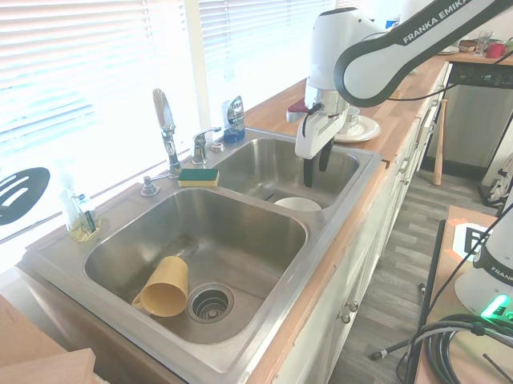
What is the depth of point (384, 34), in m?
0.527
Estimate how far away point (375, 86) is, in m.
0.474
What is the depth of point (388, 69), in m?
0.460
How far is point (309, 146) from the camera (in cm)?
60.9
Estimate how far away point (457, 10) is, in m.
0.407
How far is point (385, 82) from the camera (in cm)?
46.9
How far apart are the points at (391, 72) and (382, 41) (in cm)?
4.6
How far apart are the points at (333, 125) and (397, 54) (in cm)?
24.2
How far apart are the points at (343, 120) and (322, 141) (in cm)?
12.2
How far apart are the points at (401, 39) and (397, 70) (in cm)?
4.1
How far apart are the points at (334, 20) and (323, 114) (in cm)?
16.4
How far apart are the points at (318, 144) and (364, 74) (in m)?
0.191
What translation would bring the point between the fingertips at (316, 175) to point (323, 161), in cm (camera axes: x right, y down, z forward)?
2.1, -3.6, 1.7
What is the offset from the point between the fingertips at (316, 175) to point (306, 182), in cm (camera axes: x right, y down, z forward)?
-2.9, 1.7, -3.6
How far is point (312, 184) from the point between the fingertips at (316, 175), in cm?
4.9
